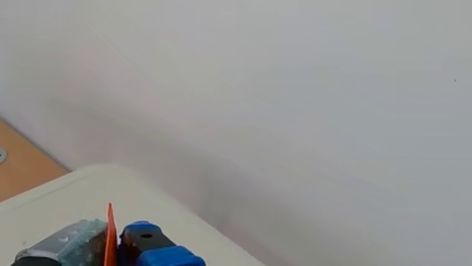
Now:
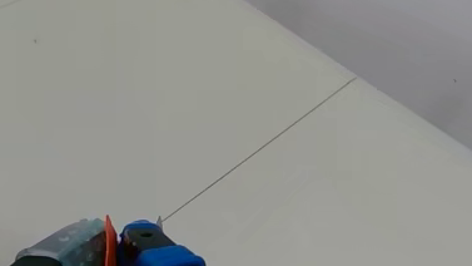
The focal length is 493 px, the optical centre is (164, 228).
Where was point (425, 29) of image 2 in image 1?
[321, 222]
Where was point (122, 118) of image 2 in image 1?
out of view
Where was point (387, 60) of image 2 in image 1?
[297, 241]
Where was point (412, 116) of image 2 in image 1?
out of view
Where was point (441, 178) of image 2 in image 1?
out of view
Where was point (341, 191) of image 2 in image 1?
out of view
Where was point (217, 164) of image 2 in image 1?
out of view
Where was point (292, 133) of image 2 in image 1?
out of view
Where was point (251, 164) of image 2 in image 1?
out of view
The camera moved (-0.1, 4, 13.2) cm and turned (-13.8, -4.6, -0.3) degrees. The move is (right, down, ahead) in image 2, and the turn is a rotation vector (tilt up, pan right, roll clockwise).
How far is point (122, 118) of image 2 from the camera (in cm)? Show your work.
Match in image 1: out of view, so can't triangulate
Depth ≈ 37.2 cm
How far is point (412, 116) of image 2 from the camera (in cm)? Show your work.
Match in image 1: out of view, so can't triangulate
Depth ≈ 41.9 cm
